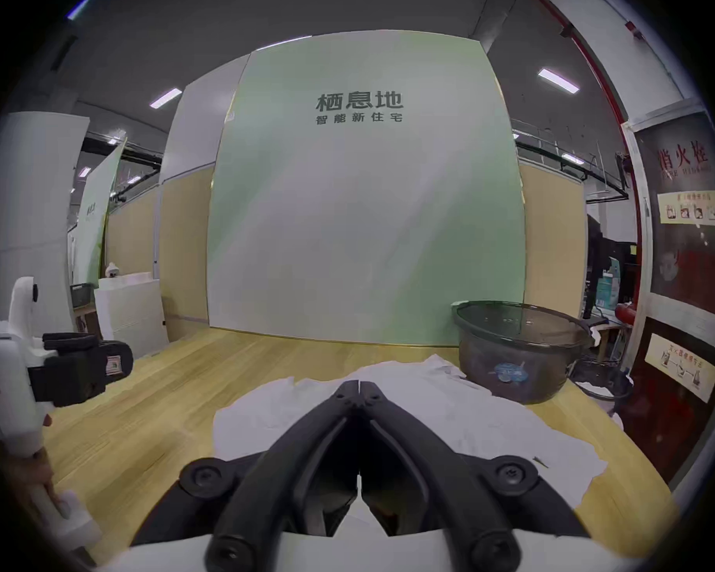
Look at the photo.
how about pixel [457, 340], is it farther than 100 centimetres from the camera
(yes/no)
No

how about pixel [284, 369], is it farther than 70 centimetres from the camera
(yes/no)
No

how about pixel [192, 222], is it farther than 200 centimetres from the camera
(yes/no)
No

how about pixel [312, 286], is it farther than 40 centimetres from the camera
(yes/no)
Yes

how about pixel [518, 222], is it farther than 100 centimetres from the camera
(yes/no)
No

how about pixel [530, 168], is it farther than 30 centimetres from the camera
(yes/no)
Yes

